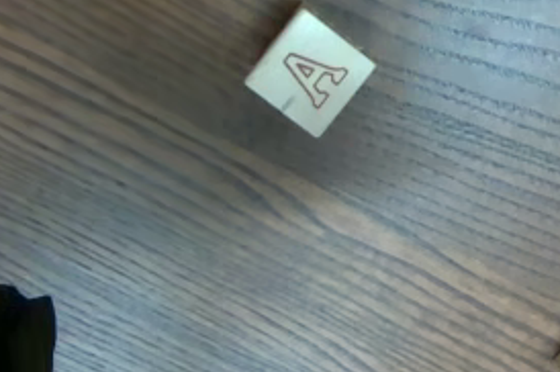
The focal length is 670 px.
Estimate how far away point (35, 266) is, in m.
0.244
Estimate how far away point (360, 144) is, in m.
0.243
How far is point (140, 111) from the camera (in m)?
0.236
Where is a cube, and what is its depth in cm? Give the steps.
Position in the image: (309, 72)
Edge pixels: (270, 42), (348, 103)
Size in the image = √((348 - 270)² + (103 - 42)²) = 99 px
True size ≈ 3.1 cm
Distance from the camera = focal length · true size / size in the image = 670 · 3.1 / 99 = 21.0 cm
